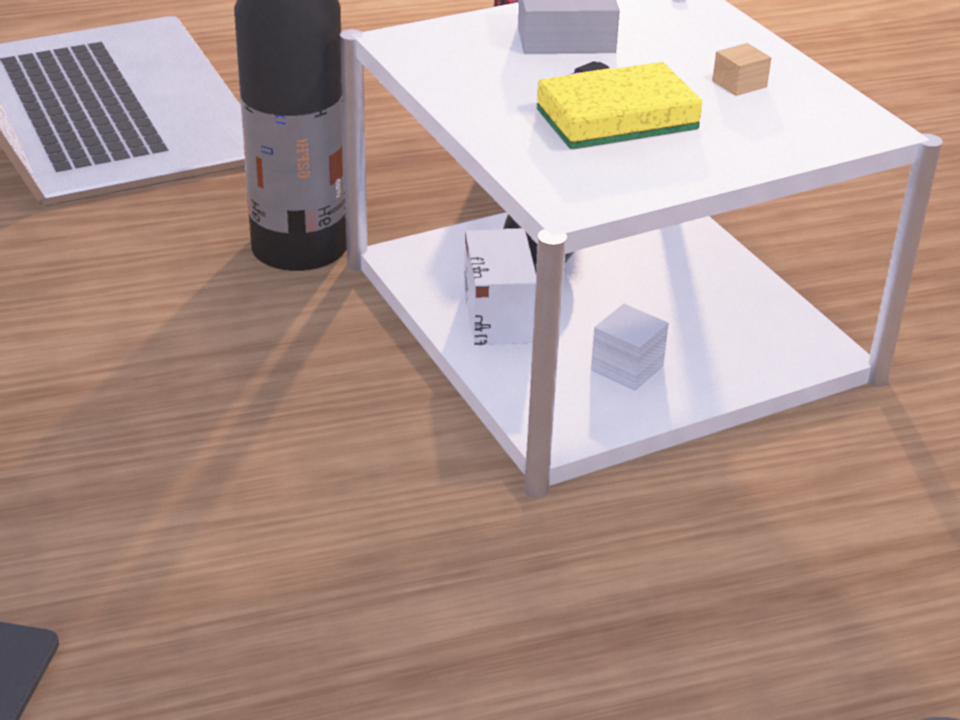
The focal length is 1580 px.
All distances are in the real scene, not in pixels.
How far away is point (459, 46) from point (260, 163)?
20.7cm

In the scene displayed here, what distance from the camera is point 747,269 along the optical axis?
1401 mm

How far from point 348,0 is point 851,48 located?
1.934 feet

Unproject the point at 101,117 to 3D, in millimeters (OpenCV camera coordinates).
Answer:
(-384, -246, 1603)

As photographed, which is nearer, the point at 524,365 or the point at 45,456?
the point at 45,456

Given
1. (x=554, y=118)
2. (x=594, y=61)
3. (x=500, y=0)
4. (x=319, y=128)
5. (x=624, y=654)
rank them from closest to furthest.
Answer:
(x=624, y=654)
(x=554, y=118)
(x=594, y=61)
(x=319, y=128)
(x=500, y=0)

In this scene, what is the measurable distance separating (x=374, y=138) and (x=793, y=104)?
0.531 metres

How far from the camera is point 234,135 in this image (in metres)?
1.582

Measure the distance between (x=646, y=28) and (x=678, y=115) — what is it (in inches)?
7.14

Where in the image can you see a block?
(568, 26)

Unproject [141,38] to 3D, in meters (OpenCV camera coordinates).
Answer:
(-0.376, -0.357, 1.754)

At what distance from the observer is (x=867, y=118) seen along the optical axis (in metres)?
1.194

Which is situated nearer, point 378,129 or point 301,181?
point 301,181

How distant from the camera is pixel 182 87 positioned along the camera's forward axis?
5.454 ft

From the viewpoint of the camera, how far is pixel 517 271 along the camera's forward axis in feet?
4.201

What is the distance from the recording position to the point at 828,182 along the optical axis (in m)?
1.145

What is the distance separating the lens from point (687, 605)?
3.580 feet

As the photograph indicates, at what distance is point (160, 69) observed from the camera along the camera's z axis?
1.694 meters

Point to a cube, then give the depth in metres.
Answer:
(629, 346), 1.237 metres
